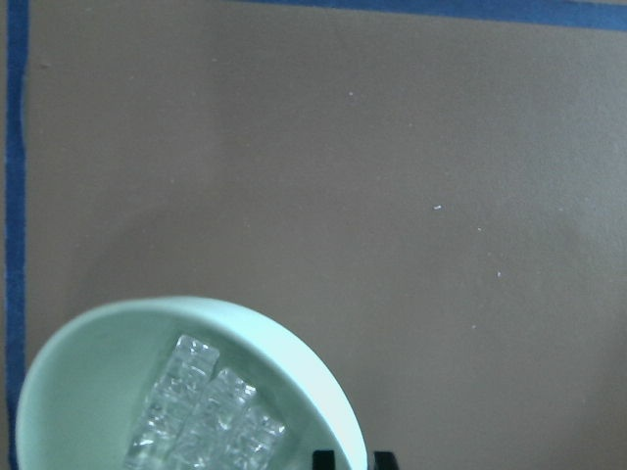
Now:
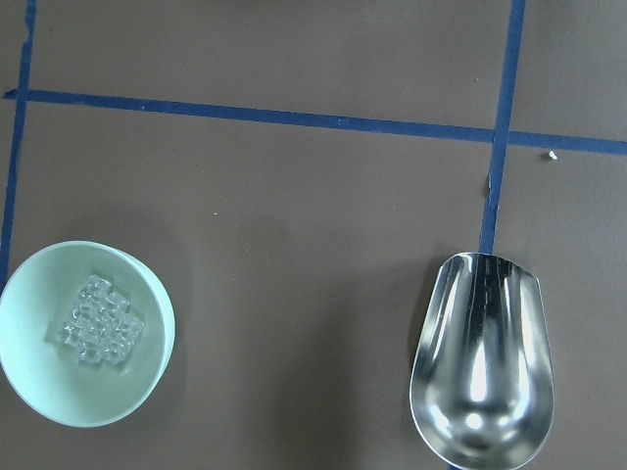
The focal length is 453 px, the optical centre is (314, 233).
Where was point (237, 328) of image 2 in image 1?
[478, 412]
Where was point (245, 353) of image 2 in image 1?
[492, 454]
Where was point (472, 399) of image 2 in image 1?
out of view
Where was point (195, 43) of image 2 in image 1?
out of view
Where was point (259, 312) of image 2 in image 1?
[519, 383]
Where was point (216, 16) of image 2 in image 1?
out of view
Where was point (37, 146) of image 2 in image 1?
[64, 81]
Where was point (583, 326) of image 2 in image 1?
out of view
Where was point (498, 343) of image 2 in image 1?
out of view
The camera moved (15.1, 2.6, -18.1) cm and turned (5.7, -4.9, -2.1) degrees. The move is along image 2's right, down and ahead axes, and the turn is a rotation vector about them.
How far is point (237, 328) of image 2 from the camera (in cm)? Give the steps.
Match in image 1: (478, 412)
Lens distortion: small
With the camera's turn undone = (478, 412) rotated by (-5.7, 4.9, 2.1) degrees = (524, 481)
Parallax in x = 524 - 237 = 287 px
Pixels from centre = 524 - 314 = 210 px
Depth = (focal length * move right - pixels from centre * move ahead) / parallax = (453 * 15.1 - 210 * (-18.1)) / 287 = (6840.3 - (-3801)) / 287 = 10641.3 / 287 = 37.1 cm
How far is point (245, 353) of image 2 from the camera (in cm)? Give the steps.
Match in image 1: (492, 454)
Lens distortion: small
With the camera's turn undone = (492, 454) rotated by (-5.7, 4.9, 2.1) degrees = (540, 531)
Parallax in x = 540 - 245 = 295 px
Pixels from centre = 540 - 314 = 226 px
Depth = (focal length * move right - pixels from centre * move ahead) / parallax = (453 * 15.1 - 226 * (-18.1)) / 295 = (6840.3 - (-4090.6)) / 295 = 10930.9 / 295 = 37.1 cm
